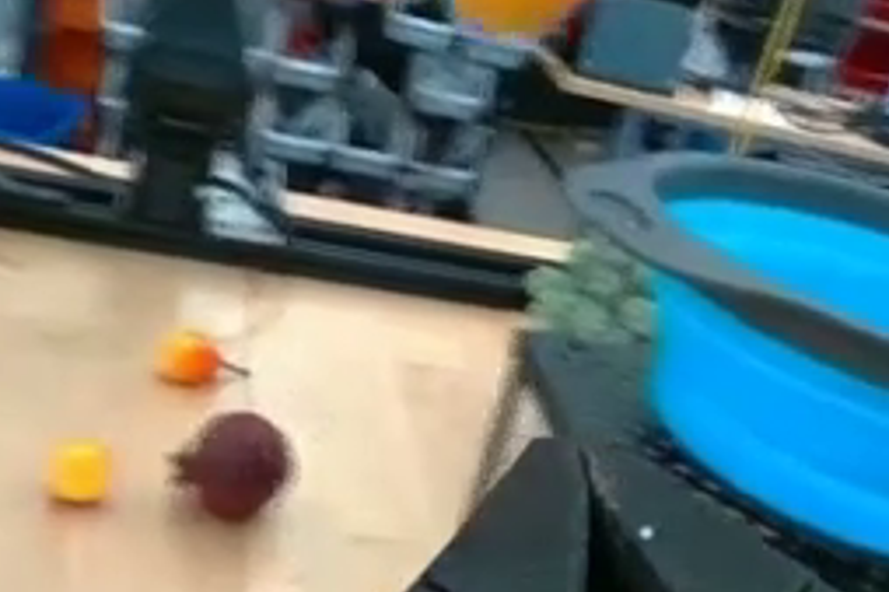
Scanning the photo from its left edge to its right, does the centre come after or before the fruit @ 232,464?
after
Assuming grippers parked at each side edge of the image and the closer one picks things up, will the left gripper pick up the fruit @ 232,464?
yes
